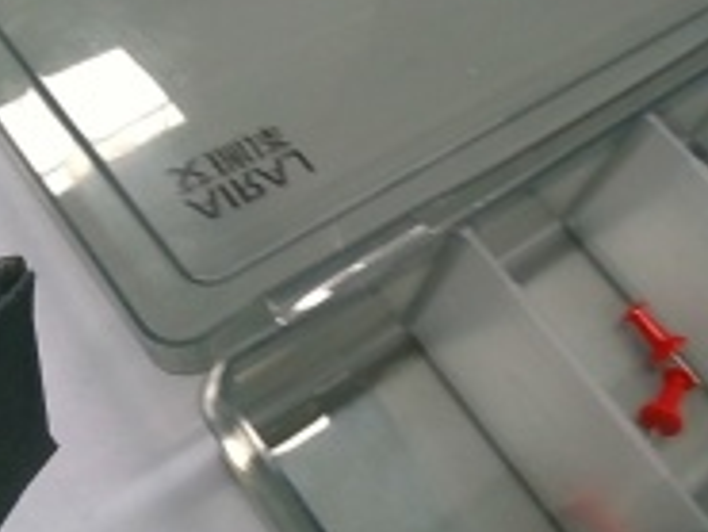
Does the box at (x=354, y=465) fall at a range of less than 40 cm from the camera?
yes

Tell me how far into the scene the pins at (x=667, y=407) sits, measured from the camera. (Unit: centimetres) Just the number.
17.0

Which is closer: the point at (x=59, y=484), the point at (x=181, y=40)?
point at (x=59, y=484)

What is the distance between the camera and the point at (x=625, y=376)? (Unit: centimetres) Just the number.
17.8

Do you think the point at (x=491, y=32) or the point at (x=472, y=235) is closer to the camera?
point at (x=472, y=235)

